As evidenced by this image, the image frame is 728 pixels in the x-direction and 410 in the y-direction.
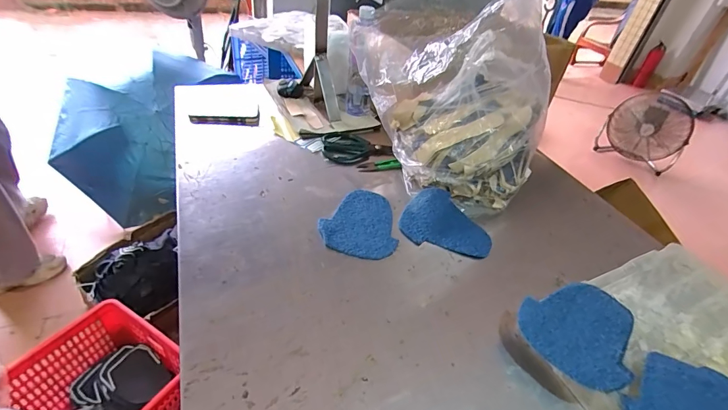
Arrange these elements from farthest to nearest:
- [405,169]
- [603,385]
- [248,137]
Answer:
[248,137] → [405,169] → [603,385]

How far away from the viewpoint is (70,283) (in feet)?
4.76

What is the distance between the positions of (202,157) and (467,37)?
0.53 meters

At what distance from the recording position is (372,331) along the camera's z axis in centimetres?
47.1

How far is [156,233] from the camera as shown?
150.5cm

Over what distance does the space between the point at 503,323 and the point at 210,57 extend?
2307mm

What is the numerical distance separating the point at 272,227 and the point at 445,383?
0.34 metres

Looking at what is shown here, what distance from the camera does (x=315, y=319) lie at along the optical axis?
1.555 feet

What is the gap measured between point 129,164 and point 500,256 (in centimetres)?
157.2

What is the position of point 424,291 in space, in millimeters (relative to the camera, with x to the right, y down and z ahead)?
(86, 124, 533)

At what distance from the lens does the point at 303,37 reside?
1204 mm

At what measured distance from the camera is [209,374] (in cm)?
40.9

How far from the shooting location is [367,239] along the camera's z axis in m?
0.60

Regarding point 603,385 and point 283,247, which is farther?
point 283,247

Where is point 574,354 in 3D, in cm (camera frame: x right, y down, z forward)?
(24.9, 17.7, 43.9)

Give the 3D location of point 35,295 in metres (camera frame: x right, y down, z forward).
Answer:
(-1.247, 0.344, 1.412)

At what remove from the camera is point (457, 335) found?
486mm

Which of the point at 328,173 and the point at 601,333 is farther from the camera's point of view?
the point at 328,173

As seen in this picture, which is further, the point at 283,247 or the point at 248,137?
the point at 248,137

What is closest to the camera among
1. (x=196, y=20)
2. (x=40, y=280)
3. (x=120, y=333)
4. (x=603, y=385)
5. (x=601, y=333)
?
(x=603, y=385)

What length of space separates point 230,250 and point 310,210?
149 mm

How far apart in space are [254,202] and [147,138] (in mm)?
1237

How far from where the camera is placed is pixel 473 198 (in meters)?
0.71
